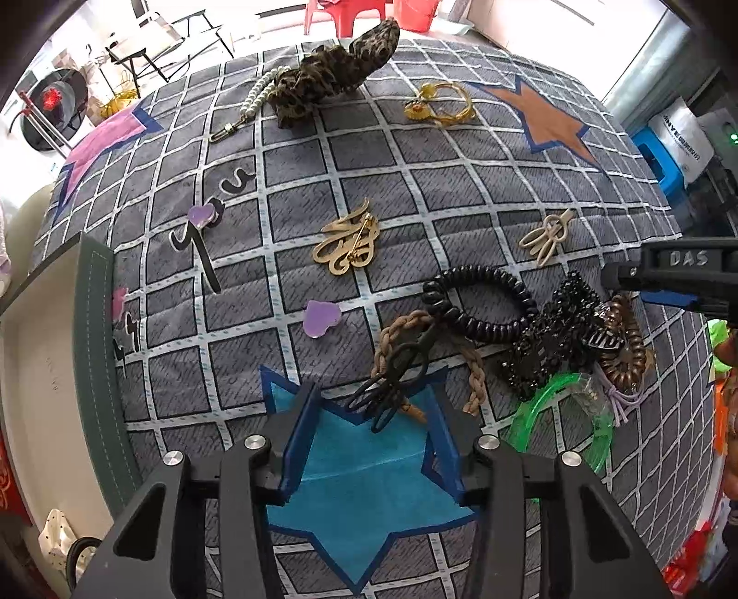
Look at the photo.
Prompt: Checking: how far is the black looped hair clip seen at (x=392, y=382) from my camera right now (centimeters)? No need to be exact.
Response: The depth is 13cm.

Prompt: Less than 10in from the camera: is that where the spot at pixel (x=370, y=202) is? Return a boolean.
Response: True

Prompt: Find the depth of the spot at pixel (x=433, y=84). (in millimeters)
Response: Approximately 173mm.

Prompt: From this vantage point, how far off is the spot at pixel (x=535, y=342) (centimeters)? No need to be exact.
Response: It's about 13cm away.

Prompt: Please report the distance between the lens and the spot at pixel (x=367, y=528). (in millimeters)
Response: The depth is 113mm.

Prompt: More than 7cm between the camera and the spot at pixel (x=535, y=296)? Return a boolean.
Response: True

